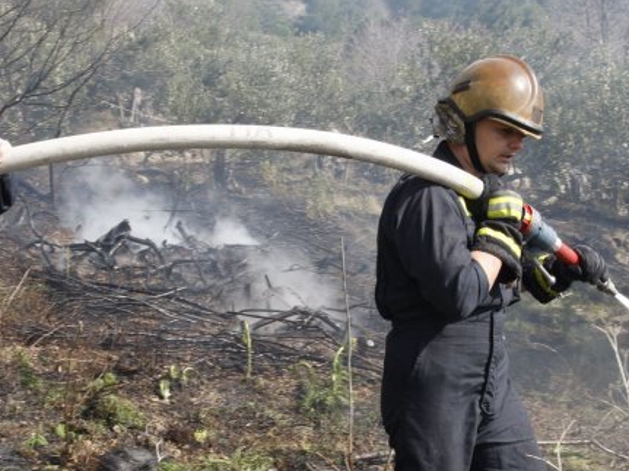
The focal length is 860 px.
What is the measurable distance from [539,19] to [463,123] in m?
37.5

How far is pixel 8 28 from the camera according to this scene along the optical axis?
11031 mm

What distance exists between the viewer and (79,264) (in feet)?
28.2

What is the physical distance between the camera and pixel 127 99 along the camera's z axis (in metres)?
19.1

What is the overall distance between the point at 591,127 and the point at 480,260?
13781 millimetres

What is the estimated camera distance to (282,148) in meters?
2.45

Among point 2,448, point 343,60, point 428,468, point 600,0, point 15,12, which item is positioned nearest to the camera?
point 428,468

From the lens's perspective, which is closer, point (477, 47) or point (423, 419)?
point (423, 419)

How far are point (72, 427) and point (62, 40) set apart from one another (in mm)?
9022

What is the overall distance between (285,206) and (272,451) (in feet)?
37.3

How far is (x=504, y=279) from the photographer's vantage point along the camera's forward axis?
100 inches

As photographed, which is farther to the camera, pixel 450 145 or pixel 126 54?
pixel 126 54

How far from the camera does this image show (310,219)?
14.5 metres

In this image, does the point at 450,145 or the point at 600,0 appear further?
the point at 600,0

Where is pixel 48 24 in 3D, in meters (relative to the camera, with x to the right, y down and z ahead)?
(-3.83, -3.04, 12.42)

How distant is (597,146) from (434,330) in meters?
13.8

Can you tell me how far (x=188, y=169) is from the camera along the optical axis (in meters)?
16.1

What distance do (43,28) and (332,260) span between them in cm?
620

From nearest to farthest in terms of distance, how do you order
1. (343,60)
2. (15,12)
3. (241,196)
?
1. (15,12)
2. (241,196)
3. (343,60)

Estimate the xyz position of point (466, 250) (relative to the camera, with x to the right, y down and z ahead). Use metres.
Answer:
(0.42, 0.04, 2.38)

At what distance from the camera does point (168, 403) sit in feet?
16.2

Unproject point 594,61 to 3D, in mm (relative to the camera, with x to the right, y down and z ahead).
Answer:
(5773, -3570, 17850)

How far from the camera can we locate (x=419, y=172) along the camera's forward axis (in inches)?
96.2
